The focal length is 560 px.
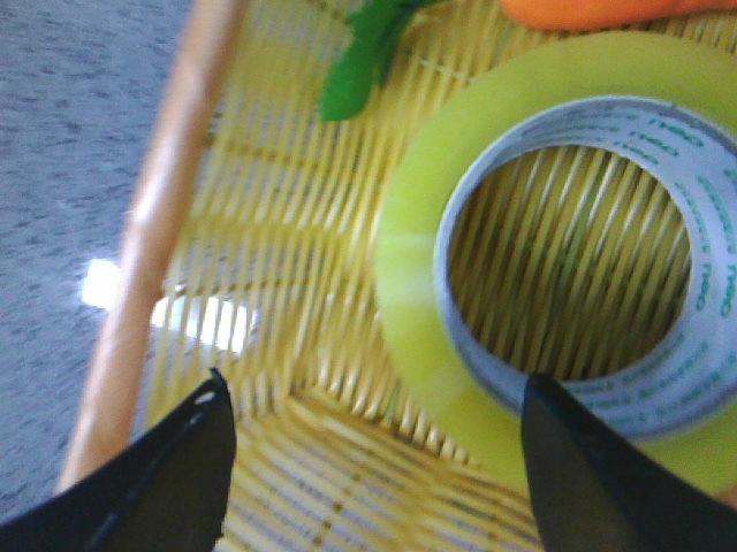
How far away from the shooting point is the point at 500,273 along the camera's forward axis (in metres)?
0.191

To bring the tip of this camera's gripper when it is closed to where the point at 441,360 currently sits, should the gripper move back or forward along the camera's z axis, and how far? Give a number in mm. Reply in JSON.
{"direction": "forward", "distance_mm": 25}

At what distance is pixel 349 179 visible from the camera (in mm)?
191

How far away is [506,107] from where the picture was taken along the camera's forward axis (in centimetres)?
14.0

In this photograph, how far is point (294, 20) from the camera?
6.30 inches

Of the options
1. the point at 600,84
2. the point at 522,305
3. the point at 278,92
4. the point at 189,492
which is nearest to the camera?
the point at 189,492

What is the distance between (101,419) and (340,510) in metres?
0.071

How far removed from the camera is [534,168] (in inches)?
7.39

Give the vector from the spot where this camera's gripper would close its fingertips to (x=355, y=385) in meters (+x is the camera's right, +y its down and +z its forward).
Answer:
(-0.007, 0.010, 0.078)

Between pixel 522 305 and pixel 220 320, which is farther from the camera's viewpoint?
pixel 522 305

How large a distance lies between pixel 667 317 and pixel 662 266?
17 mm

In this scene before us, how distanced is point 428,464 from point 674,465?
0.248 ft

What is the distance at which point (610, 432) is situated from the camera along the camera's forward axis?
3.50 inches

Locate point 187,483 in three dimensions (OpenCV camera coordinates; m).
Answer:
(-0.028, 0.033, 0.086)

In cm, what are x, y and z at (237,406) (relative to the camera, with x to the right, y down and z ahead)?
(-2.6, 2.7, 10.8)

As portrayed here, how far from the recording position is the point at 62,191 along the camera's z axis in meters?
0.219

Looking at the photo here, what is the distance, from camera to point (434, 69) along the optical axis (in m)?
0.190

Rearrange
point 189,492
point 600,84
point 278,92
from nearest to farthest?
point 189,492 → point 600,84 → point 278,92

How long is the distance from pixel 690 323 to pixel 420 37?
12.4 cm

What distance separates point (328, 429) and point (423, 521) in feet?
0.134

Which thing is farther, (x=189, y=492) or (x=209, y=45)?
(x=209, y=45)

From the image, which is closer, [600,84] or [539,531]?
[539,531]

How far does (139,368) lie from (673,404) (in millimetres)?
142

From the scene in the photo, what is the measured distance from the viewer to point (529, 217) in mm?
188

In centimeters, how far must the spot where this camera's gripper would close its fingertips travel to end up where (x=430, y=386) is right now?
2.8

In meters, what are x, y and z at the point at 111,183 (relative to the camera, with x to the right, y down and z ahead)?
(-0.100, -0.031, 0.216)

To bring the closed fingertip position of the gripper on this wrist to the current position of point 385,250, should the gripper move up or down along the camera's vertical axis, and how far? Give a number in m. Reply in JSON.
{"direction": "up", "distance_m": 0.035}
